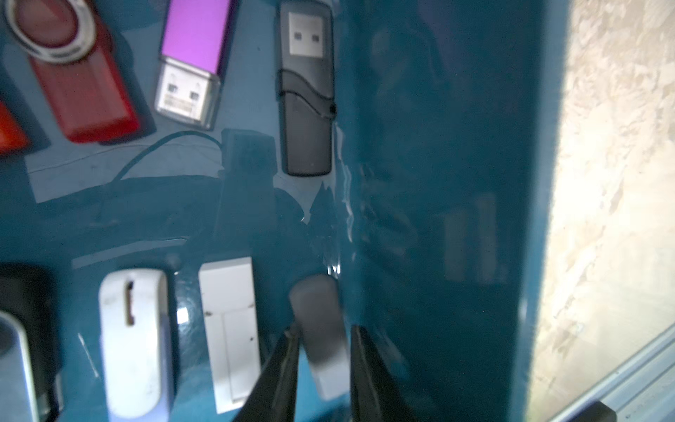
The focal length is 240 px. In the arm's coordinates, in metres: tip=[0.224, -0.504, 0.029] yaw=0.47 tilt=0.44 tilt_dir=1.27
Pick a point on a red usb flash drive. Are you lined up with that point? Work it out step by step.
Red usb flash drive: pixel (59, 31)
Where the gripper would land: (327, 334)
Gap right in the image ≈ -0.072 m
Gap up in the image ≈ 0.097 m
Image right, in the arm's axes = (cos(yaw), sin(yaw)) = (cos(0.47), sin(0.47)) = (0.892, 0.453)
Image up, in the arm's axes = (-sin(yaw), cos(yaw)) = (-0.453, 0.892)
Move = gap right · image right + gap up · image up = -0.072 · (0.892, 0.453) + 0.097 · (-0.453, 0.892) = (-0.108, 0.054) m
Target = tip + move = (0.224, -0.504) + (-0.108, 0.054) = (0.116, -0.450) m
Distance to move = √((-0.108)² + 0.054²) = 0.121 m
Lined up (within 0.02 m)? 0.121 ≥ 0.02, so no
